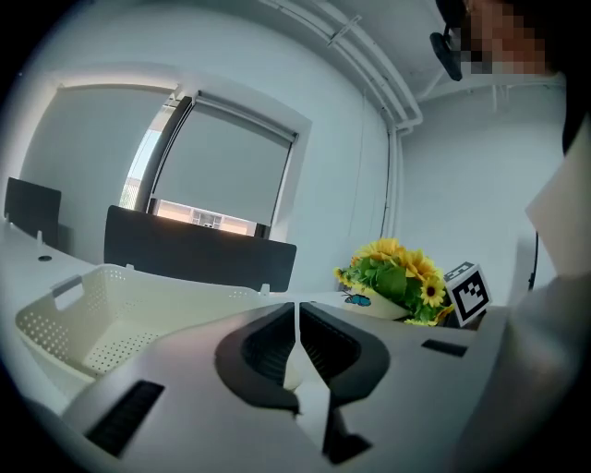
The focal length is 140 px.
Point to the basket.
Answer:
(91, 314)

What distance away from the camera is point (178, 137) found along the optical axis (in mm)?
530

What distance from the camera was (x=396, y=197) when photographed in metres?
1.302

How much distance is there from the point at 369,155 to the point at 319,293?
49.26 inches

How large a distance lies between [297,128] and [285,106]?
0.190 metres

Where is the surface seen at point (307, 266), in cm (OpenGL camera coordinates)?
(7.9, -17.7, -80.6)

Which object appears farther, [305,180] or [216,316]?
[305,180]

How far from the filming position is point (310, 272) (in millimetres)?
823

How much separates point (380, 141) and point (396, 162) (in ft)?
0.948

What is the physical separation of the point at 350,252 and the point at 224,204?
36.17 inches

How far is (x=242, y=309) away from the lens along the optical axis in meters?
0.301

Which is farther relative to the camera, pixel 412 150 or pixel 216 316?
pixel 412 150

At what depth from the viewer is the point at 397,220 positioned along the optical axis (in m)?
1.283

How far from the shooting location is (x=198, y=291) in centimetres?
25.9

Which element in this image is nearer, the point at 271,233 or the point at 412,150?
the point at 271,233

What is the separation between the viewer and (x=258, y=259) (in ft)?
1.831

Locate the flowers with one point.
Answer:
(396, 272)

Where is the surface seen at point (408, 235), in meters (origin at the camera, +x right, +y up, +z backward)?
(1.233, 0.014, -1.264)

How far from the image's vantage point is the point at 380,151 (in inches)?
47.70
